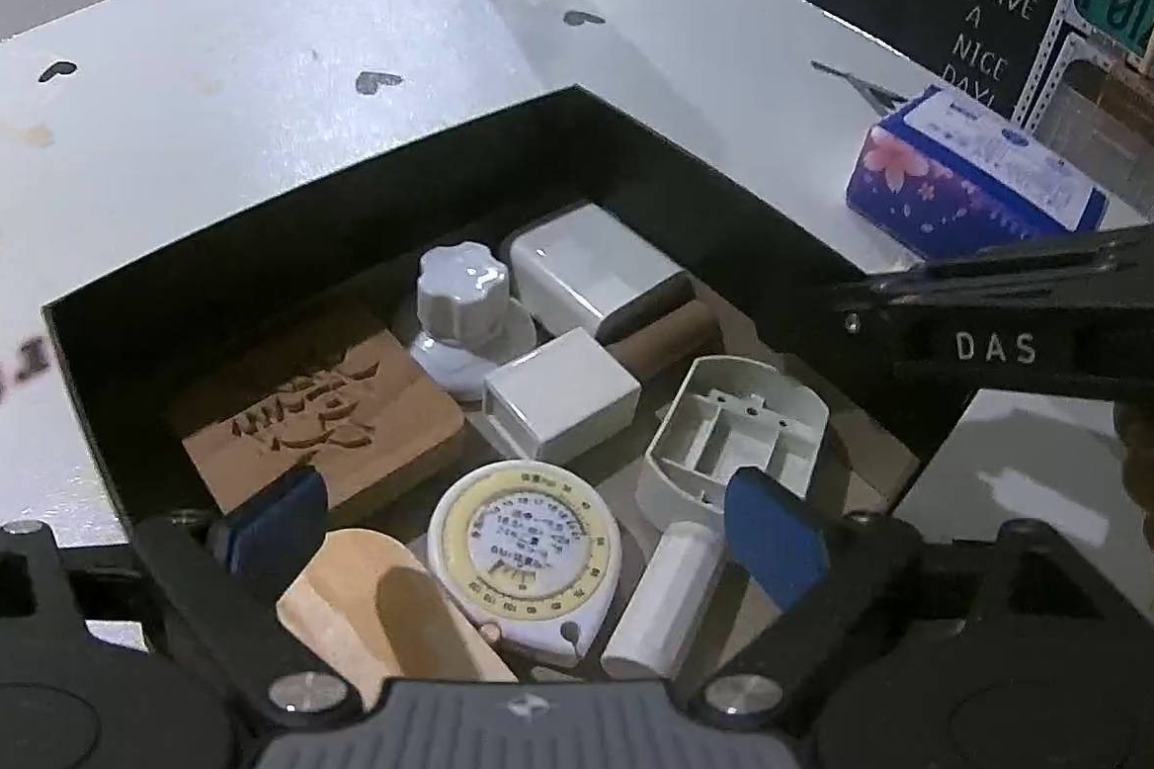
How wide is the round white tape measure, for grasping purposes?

5.1 cm.

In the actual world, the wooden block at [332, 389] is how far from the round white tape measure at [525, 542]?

7.2 cm.

